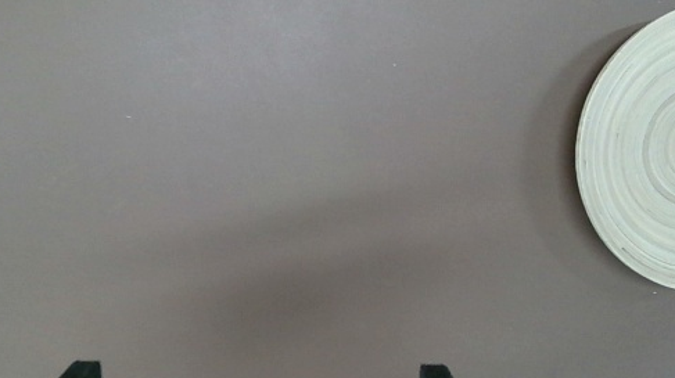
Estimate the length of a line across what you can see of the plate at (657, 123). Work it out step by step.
Actual size ≈ 27.1 cm
Edges: (656, 21), (656, 281)
Size in the image = 281 − 21 = 260 px
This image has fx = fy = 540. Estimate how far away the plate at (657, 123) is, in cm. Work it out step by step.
Distance from the camera = focal length × actual size / size in the image = 540 × 27.1 / 260 = 56.3 cm
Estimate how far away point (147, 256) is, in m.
0.573
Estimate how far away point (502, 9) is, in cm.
54.6
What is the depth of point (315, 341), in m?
0.588
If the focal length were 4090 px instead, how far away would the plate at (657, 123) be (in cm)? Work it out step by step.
Distance from the camera = focal length × actual size / size in the image = 4090 × 27.1 / 260 = 426.3 cm
